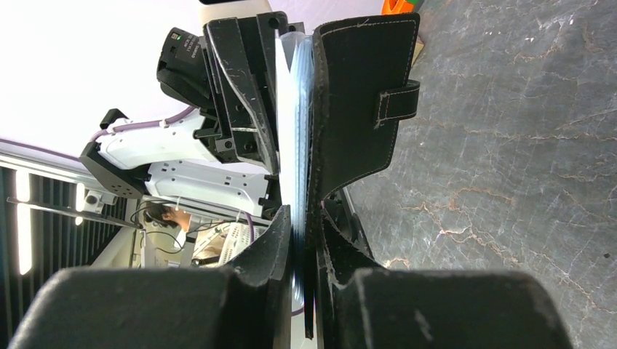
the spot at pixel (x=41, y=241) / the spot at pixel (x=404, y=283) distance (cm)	377.6
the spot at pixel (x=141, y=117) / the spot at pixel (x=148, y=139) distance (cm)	42.5
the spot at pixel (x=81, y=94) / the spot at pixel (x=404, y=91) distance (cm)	84.9
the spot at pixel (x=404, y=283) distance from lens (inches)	1.3
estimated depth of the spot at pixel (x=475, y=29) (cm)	33.4
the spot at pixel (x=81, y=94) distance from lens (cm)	73.9
